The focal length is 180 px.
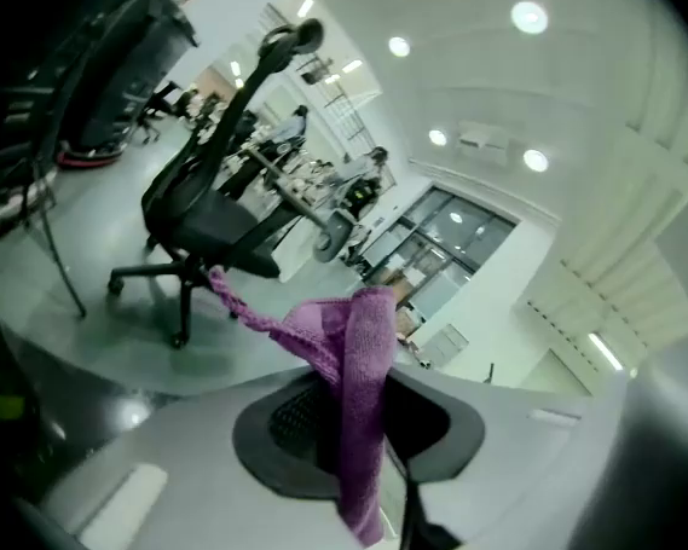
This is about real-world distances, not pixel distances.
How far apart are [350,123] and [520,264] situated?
18.941ft

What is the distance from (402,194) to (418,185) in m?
0.68

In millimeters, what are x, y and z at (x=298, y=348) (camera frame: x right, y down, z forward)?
(-24, 38, 90)

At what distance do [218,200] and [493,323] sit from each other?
459.3 cm

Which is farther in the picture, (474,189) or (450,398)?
(474,189)

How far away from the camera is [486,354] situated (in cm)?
295.4

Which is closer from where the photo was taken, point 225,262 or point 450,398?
point 450,398

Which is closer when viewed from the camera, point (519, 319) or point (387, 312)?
point (387, 312)

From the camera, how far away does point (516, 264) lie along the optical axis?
10.326 ft

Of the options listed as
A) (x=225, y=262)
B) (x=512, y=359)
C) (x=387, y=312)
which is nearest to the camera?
(x=387, y=312)

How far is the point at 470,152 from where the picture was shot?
3.88 metres

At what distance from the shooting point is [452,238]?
4708 millimetres

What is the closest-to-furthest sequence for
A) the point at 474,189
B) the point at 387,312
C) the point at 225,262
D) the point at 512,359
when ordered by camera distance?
the point at 387,312
the point at 225,262
the point at 512,359
the point at 474,189

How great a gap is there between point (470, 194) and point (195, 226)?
624.6cm

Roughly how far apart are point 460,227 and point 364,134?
403.2cm

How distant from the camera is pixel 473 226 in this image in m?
4.47

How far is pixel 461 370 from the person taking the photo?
3129 millimetres

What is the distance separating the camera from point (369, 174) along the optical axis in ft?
4.28

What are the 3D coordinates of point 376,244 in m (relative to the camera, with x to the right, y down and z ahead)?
(1.106, -1.032, 6.097)

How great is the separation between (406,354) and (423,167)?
5.96 metres

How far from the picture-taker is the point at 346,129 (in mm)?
4494

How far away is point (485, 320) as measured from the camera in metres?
3.21

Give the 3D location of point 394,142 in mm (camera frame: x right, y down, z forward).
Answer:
(1628, -4374, 5078)
